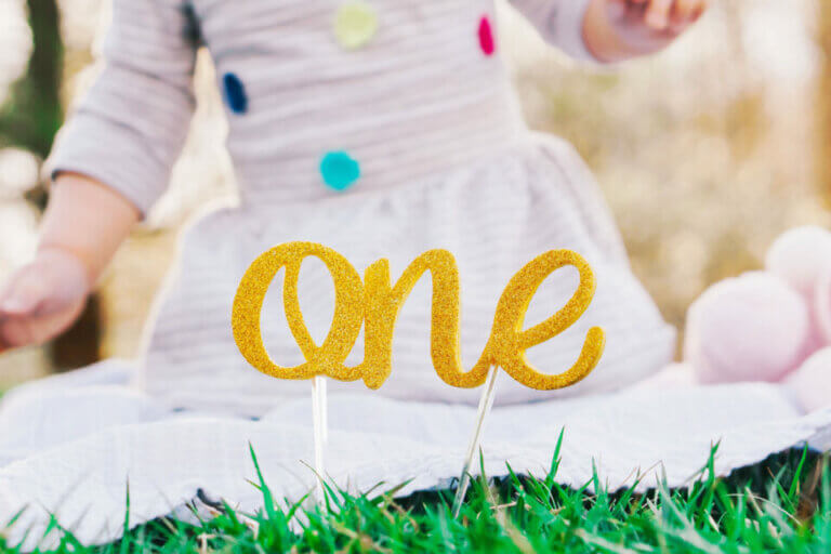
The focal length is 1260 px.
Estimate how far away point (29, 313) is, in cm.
74.0
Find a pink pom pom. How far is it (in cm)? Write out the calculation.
Position in the image: (747, 330)
Opposite edges: (684, 351), (807, 311)
Size in the image = √((807 − 684)² + (351 − 311)²) = 129 px
Physical size ≈ 7.5 cm
Depth = focal length × physical size ÷ size in the image = 1260 × 7.5 ÷ 129 = 73.3 cm
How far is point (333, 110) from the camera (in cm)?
80.6
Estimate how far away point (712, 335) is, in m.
0.736
